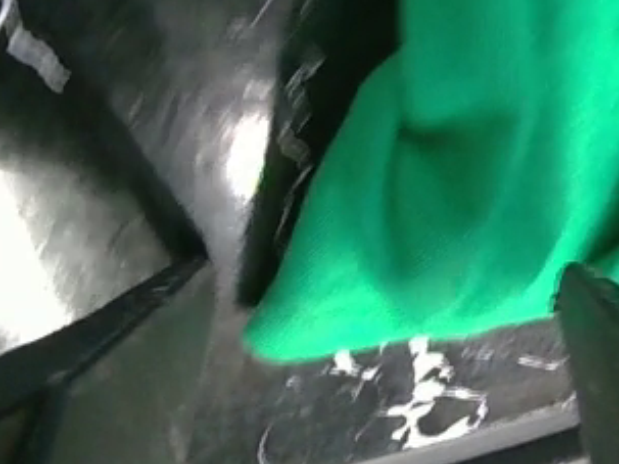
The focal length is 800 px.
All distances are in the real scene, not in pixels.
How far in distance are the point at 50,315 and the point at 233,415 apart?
0.059 metres

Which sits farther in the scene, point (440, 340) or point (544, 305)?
point (440, 340)

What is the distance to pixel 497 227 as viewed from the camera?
0.129 meters

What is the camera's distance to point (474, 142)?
12.0 cm

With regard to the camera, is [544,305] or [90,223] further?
[544,305]

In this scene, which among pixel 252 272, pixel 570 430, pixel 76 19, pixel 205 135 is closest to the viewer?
pixel 76 19

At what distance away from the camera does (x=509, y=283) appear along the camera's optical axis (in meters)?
0.141

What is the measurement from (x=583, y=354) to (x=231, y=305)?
7.1 cm

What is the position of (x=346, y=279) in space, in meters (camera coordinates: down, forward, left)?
(0.008, 0.144, -0.007)

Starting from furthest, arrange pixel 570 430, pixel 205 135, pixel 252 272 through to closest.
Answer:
pixel 570 430 > pixel 252 272 > pixel 205 135

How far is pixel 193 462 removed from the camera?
20.7 cm

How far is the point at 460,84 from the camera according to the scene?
11.2 centimetres

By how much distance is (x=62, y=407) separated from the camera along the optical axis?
0.088m

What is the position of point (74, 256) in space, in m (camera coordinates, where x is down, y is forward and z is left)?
(0.004, 0.143, 0.040)

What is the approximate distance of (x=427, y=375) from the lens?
0.207m

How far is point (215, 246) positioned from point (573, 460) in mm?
185

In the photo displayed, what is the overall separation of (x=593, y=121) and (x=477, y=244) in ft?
0.090

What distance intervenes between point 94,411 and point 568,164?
7.8 centimetres

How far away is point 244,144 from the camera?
0.134m

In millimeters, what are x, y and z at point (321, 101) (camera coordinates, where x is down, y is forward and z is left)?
(-22, 131, -2)

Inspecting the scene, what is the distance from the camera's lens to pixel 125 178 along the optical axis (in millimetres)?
133

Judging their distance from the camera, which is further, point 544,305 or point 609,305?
point 544,305

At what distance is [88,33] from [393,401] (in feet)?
0.443
